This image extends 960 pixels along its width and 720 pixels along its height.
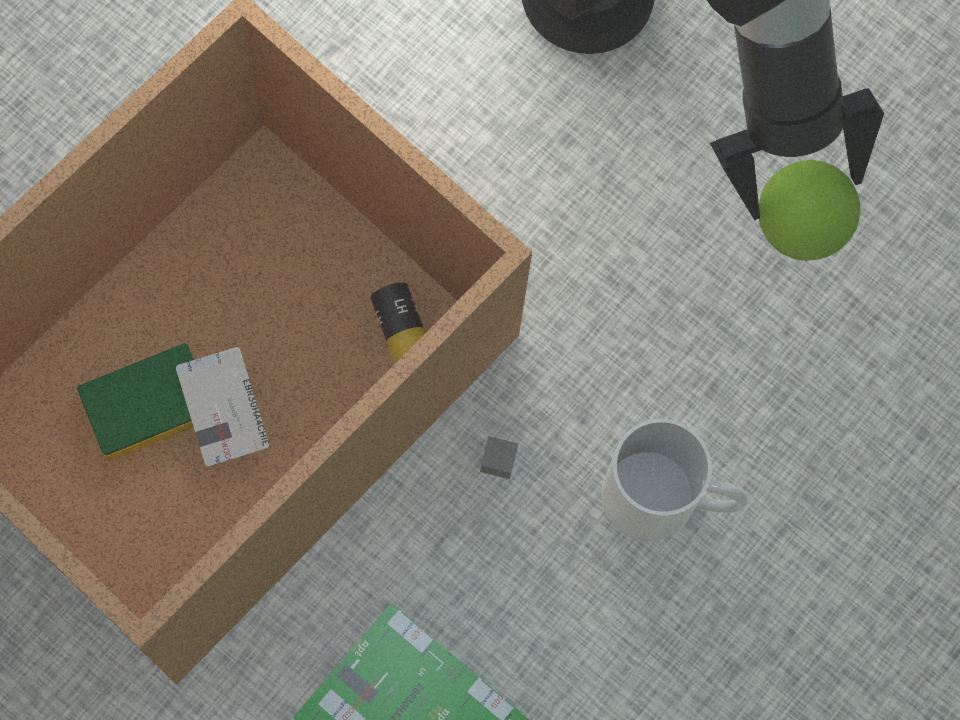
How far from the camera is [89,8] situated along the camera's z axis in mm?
1783

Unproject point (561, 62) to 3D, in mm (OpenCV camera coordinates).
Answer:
(71, -259, 1781)

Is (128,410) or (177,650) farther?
(128,410)

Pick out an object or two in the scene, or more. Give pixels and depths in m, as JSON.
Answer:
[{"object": "sponge", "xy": [138, 403], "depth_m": 1.656}, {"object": "block", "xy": [499, 457], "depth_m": 1.659}]

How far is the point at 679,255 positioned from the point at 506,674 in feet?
1.260

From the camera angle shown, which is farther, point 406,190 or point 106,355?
point 106,355

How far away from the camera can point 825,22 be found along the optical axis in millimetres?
1428

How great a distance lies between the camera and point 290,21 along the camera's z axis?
178.5 centimetres

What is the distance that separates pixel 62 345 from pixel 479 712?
1.509 feet

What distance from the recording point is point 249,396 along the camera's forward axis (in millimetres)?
1659

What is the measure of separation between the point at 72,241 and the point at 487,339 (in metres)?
0.334

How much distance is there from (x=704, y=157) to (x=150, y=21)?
1.624 ft

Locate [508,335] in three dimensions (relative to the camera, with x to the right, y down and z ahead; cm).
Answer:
(2.3, -2.0, 167.3)

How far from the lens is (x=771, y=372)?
171.1 centimetres

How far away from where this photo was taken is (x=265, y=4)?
5.868 feet

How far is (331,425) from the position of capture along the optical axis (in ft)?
5.529

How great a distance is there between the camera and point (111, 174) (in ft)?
5.143

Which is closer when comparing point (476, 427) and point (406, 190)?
point (406, 190)
